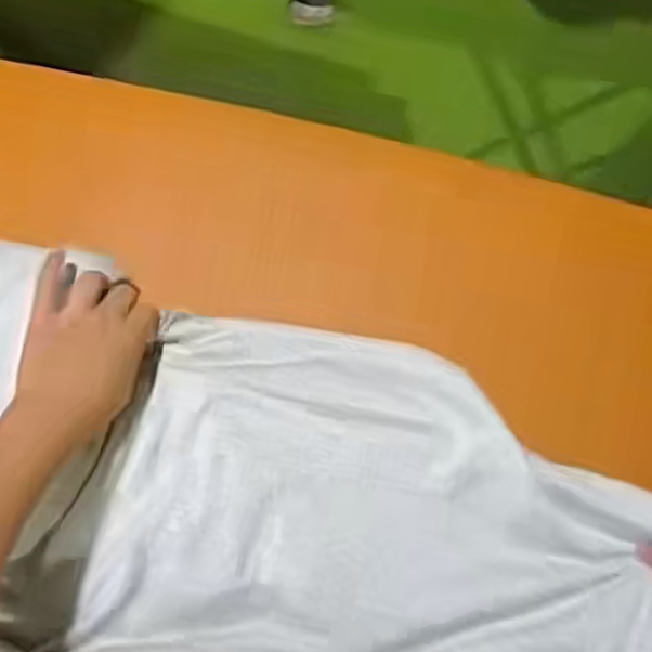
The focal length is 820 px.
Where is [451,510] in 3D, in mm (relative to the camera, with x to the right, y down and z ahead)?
(86, 128, 563)

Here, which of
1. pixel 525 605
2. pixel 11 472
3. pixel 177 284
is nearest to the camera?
pixel 11 472

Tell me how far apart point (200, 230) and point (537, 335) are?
0.353 metres

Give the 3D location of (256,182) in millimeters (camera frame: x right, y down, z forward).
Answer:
(-69, -142, 817)

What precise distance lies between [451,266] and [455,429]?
12.14 inches

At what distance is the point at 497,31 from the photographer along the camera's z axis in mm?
1191

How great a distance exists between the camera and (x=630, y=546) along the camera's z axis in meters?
0.542

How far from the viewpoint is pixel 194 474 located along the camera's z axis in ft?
1.808

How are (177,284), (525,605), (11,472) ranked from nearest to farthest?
1. (11,472)
2. (525,605)
3. (177,284)

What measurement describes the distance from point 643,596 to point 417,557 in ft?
0.485

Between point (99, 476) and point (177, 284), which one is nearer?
point (99, 476)

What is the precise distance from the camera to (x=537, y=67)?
1198 millimetres

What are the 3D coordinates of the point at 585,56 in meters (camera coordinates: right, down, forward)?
(0.367, -0.379, 1.160)

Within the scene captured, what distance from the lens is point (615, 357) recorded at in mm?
777

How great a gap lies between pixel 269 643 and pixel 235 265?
1.332ft

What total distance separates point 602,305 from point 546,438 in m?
0.140

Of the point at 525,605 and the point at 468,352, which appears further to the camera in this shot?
the point at 468,352

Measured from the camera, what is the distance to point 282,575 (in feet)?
1.794

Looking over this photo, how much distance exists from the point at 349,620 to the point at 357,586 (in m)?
0.022

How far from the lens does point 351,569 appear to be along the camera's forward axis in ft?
1.811

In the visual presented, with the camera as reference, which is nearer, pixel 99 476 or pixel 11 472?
pixel 11 472

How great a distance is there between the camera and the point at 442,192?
83.3 cm

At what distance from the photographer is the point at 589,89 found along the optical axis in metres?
1.182
